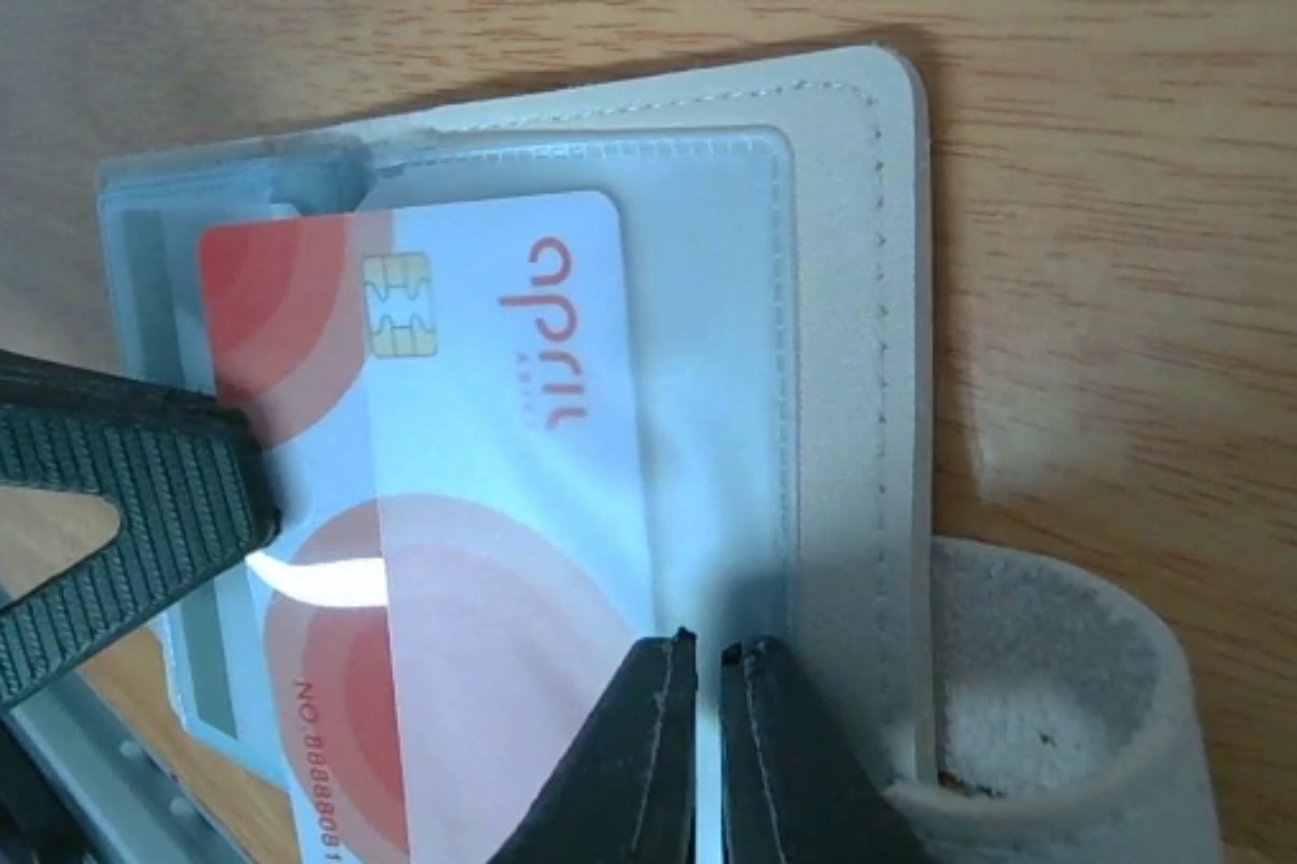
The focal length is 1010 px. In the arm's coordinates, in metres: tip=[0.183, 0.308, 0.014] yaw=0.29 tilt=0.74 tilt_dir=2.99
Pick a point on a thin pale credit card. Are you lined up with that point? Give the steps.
Thin pale credit card: at (424, 363)
Where the gripper would land if lowered straight down: (710, 692)
Offset right in the picture ≈ -0.035 m
Offset up in the picture ≈ 0.028 m
Picture right, in the arm's axes = (cos(yaw), sin(yaw)) = (cos(0.29), sin(0.29)) = (0.958, 0.286)
Picture up, in the arm's axes = (-sin(yaw), cos(yaw)) = (-0.286, 0.958)
Move = offset right × picture right + offset up × picture up = -0.035 × (0.958, 0.286) + 0.028 × (-0.286, 0.958) = (-0.042, 0.017) m
Target = tip + move = (0.183, 0.308) + (-0.042, 0.017) = (0.141, 0.325) m
Length of the move = √((-0.042)² + 0.017²) = 0.045 m
Lined up (within 0.02 m)? 0.045 ≥ 0.02, so no
